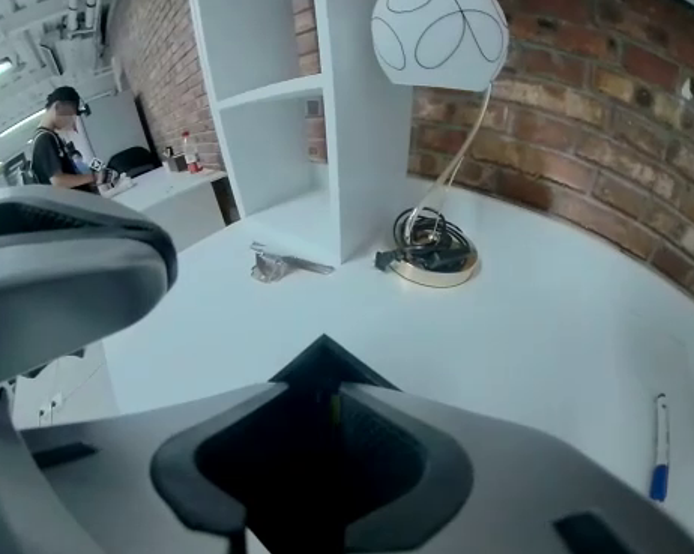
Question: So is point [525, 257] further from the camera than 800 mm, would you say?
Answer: no

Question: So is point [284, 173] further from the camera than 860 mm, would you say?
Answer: no

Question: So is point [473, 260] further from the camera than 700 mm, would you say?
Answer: no

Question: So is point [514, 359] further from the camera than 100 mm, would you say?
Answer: yes

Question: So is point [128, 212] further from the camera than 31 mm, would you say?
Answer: yes

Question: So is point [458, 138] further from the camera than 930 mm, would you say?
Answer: no

